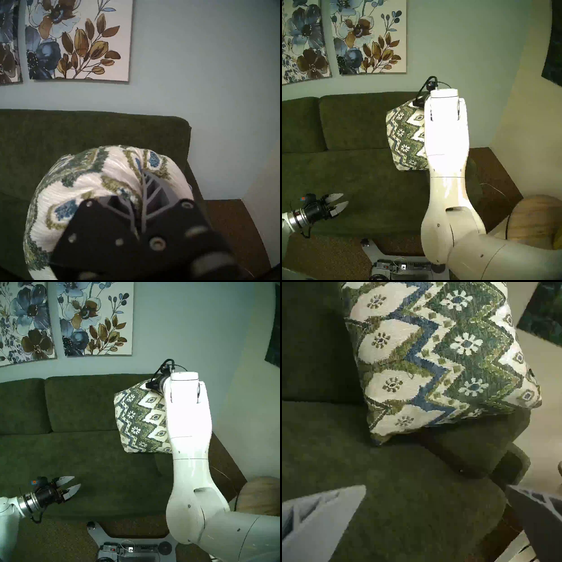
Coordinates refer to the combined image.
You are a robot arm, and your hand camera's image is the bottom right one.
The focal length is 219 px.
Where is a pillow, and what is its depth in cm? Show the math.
Pixel: (438, 338)
Endpoints: (355, 359), (512, 322)
Apparent size = sqrt((512 - 355)^2 + (359 - 322)^2) = 161 px
Real size ≈ 34.7 cm
Distance from the camera = focal length * real size / apparent size = 219 * 34.7 / 161 = 47.2 cm
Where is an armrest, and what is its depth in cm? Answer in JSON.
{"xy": [472, 452], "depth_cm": 55.9}
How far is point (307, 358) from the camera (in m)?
0.583
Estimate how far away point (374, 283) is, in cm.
42.5
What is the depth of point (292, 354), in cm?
54.8
